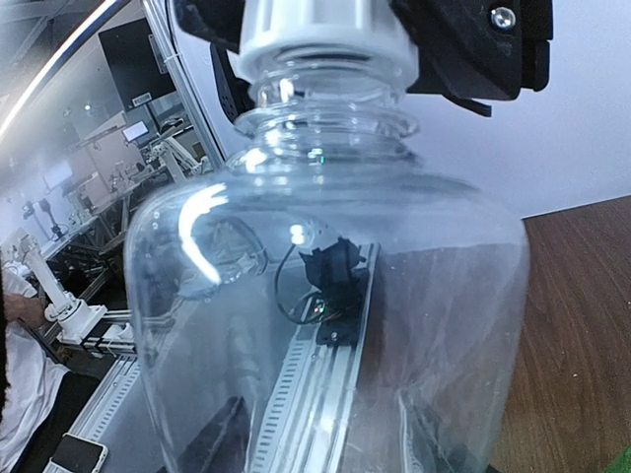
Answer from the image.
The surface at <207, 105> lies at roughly 0.66 meters from the camera.
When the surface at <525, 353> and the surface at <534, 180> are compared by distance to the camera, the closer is the surface at <525, 353>.
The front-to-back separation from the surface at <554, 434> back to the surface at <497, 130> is 0.30 meters.
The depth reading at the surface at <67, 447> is 0.43 meters.
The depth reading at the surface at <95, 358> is 0.71 meters.
